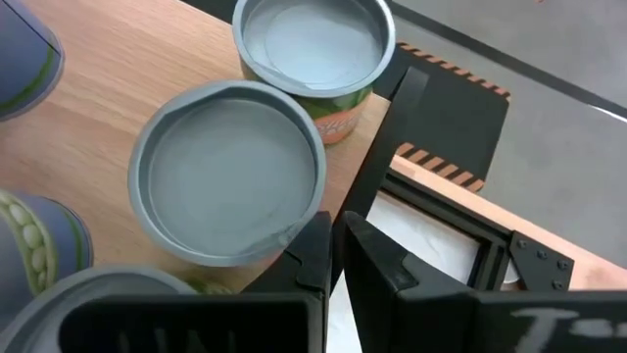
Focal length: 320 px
Q1. Depth estimate for the spot at pixel x=50, y=206, please. Measure in mm.
A1. 137

Q2. Please tell me whether the spot at pixel x=608, y=236 or the spot at pixel x=376, y=57 is farther from the camera.
A2. spot at pixel x=608, y=236

Q3. What depth does the camera see the spot at pixel x=193, y=18 at in mm?
A3. 196

